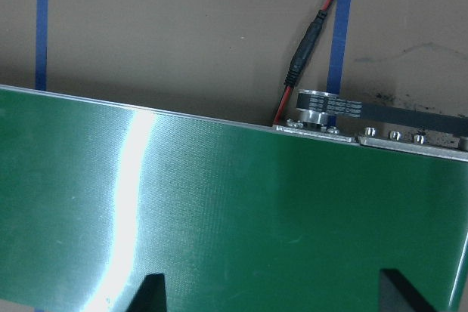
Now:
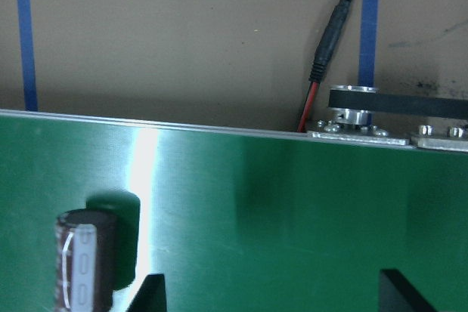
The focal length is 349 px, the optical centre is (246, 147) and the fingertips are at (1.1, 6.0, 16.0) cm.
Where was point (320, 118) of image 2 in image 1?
[290, 117]
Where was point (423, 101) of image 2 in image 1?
[375, 108]
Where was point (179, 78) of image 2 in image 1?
[173, 73]
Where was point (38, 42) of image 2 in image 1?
[52, 32]
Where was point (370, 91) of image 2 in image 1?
[330, 96]
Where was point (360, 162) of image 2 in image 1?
[314, 153]
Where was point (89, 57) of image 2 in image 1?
[95, 48]
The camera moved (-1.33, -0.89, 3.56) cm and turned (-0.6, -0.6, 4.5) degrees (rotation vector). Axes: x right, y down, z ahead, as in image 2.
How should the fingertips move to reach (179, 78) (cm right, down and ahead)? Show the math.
In image 1: (173, 73)
Lens distortion: small
Without the rotation = (173, 73) rotated by (0.6, 0.6, -4.5) degrees = (171, 75)
Disparity in x = 171 - 179 = -8 px, too small to triangulate
Estimated depth ≈ 24.5 cm
Right of the camera = (x - centre x) × depth / focal length = (179 - 246) × 24.5 / 349 = -4.7 cm
Down from the camera = (y - centre y) × depth / focal length = (78 - 147) × 24.5 / 349 = -4.8 cm
Offset = (right, down, depth) - fingertips = (-4.7, -4.8, 24.5) - (1.1, 6.0, 16.0) = (-5.8, -10.8, 8.5) cm
Between the fingers? no
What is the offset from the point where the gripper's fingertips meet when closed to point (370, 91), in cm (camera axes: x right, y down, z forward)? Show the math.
In image 1: (330, 96)
Lens distortion: small
Without the rotation = (330, 96) rotated by (0.6, 0.6, -4.5) degrees = (330, 86)
Disparity in x = 330 - 370 = -40 px
Pixels from centre = 330 - 246 = 84 px
Depth = (focal length × move right - pixels from centre × move ahead) / disparity = (349 × (-1.33) - 84 × 3.56) / (-40) = (-464.17 - 299.04) / (-40) = -763.21 / (-40) = 19.1 cm
Right of the camera = (x - centre x) × depth / focal length = (370 - 246) × 19.1 / 349 = 6.8 cm
Down from the camera = (y - centre y) × depth / focal length = (91 - 147) × 19.1 / 349 = -3.1 cm
Offset = (right, down, depth) - fingertips = (6.8, -3.1, 19.1) - (1.1, 6.0, 16.0) = (5.7, -9.1, 3.1) cm
Between the fingers? no
